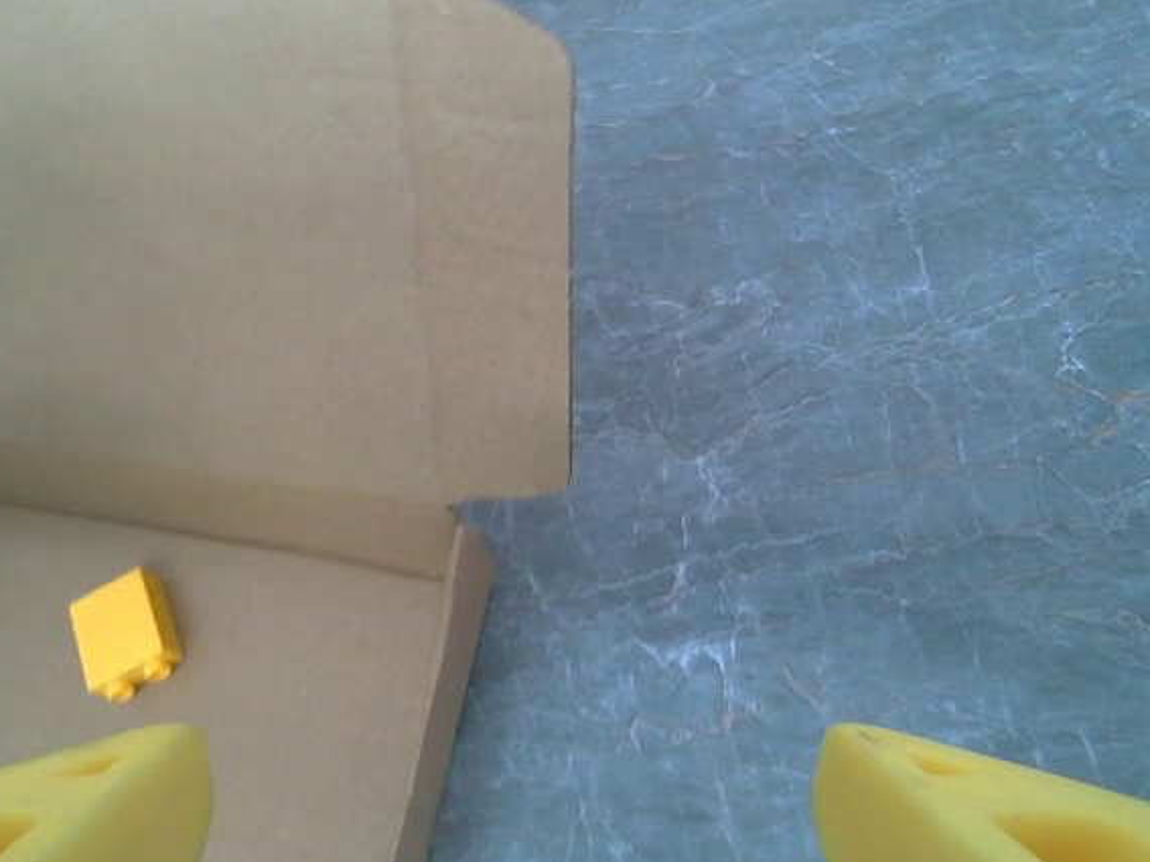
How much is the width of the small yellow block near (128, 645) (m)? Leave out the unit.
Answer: 0.04
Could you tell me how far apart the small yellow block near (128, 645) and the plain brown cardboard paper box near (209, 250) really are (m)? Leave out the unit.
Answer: 0.16
